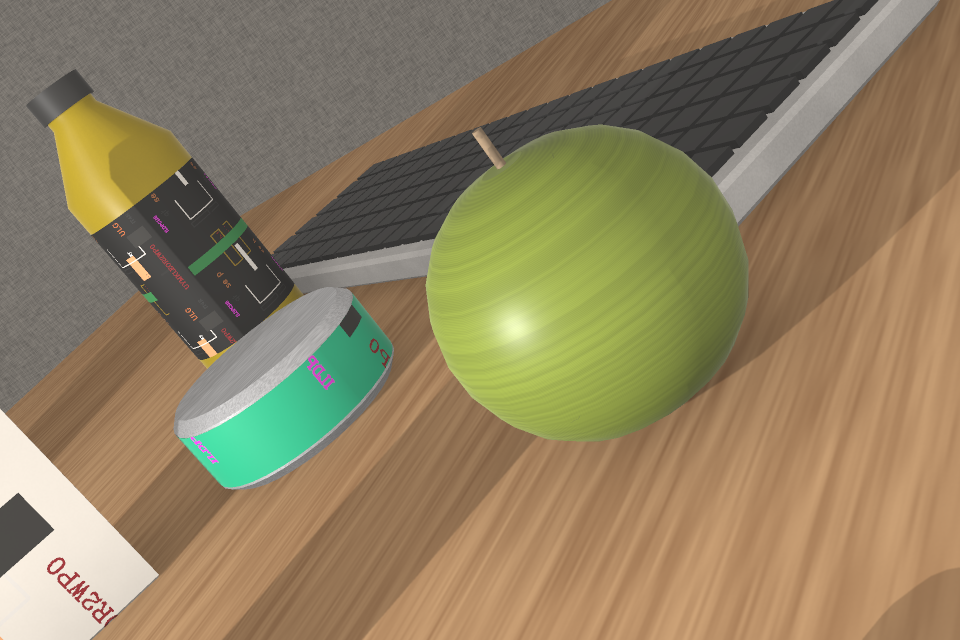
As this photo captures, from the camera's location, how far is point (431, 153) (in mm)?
649

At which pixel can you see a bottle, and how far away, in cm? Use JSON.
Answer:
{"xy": [162, 220], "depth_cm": 54.8}

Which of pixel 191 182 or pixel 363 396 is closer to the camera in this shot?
pixel 363 396

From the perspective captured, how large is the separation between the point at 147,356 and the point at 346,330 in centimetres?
41.7

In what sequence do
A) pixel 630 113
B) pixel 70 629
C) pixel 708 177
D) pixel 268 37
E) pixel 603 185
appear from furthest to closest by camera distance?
pixel 268 37 > pixel 630 113 > pixel 70 629 > pixel 708 177 > pixel 603 185

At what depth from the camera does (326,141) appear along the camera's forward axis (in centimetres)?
364.0

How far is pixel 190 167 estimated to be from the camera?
0.563 metres

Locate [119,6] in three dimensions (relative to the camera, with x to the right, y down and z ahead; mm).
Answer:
(-1083, -942, 3406)

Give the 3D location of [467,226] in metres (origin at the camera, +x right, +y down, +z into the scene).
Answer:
(-0.003, -0.021, 0.253)

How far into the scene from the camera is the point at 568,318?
23.7cm

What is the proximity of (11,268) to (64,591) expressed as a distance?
3.344 meters

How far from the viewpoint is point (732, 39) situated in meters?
0.448

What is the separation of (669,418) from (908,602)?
0.322 feet

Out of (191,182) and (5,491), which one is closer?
(5,491)

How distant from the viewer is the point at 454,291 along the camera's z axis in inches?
9.92

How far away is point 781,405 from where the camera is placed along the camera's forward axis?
0.247 m

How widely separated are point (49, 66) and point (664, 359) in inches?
137.65

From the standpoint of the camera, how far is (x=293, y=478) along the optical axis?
401mm
